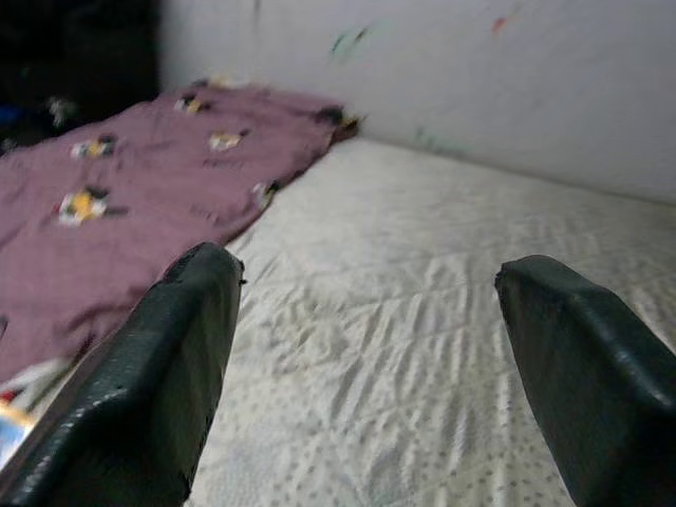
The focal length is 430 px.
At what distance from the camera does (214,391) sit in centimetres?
8.4

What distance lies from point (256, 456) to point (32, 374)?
0.898 ft

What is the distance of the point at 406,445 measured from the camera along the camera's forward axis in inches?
19.07

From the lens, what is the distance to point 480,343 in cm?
63.5

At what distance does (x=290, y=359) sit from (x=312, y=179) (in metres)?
0.574

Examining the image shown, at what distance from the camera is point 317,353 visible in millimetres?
585

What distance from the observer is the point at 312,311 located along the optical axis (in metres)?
0.653

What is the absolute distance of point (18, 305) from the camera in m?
0.564

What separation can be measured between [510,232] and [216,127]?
0.804 meters

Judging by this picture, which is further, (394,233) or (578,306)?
(394,233)

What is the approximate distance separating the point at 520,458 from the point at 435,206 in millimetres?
610

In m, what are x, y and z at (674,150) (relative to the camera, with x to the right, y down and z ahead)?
(0.861, -0.256, 1.089)

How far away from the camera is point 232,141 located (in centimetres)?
111.1

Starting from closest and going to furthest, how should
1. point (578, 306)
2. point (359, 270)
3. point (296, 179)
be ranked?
1. point (578, 306)
2. point (359, 270)
3. point (296, 179)

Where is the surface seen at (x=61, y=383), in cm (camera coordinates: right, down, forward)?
(-32.2, 15.6, 50.9)

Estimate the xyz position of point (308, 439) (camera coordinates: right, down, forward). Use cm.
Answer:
(-2.9, 20.9, 47.7)

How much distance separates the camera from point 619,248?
0.923 metres

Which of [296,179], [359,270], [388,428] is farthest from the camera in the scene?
[296,179]

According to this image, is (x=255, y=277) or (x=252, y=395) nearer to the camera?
(x=252, y=395)

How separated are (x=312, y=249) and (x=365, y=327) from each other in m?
0.216

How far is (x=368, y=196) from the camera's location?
3.273 feet

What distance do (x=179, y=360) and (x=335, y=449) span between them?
1.493 feet

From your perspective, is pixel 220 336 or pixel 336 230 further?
pixel 336 230
